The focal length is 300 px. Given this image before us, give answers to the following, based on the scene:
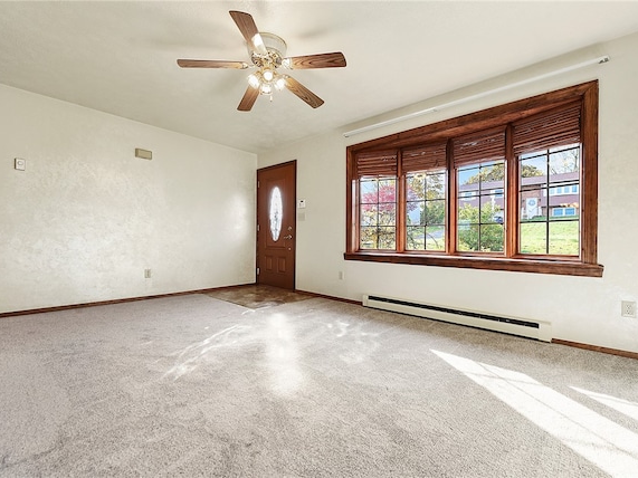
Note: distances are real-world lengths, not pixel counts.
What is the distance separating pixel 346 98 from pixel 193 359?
129 inches

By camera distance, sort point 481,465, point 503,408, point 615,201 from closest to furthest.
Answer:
point 481,465 → point 503,408 → point 615,201

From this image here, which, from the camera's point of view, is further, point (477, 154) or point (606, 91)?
point (477, 154)

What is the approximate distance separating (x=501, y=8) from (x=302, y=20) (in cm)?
149

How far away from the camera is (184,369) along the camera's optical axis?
217cm

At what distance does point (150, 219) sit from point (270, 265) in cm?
226

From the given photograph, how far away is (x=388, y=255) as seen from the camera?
4206 millimetres

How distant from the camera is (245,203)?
233 inches

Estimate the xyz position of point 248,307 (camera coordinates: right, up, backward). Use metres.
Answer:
(-0.98, -0.95, -4.08)

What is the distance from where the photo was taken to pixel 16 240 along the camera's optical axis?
3.46 meters

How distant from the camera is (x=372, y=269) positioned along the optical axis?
169 inches

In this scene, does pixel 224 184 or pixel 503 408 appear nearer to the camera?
pixel 503 408

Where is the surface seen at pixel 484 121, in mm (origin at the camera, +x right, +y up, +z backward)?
(1829, 1309, -3364)

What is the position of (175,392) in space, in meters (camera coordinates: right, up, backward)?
(-0.90, -0.96, -1.84)

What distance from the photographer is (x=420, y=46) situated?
8.82ft

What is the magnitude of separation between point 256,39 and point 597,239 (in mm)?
3312

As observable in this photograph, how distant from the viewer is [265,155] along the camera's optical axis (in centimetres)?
595

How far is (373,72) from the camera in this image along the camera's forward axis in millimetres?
3084

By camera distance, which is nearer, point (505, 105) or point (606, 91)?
point (606, 91)

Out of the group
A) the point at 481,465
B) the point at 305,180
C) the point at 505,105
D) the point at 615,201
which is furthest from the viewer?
the point at 305,180

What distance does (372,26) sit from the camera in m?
2.43

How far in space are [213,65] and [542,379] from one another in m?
3.43

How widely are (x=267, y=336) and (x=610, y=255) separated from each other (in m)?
3.15
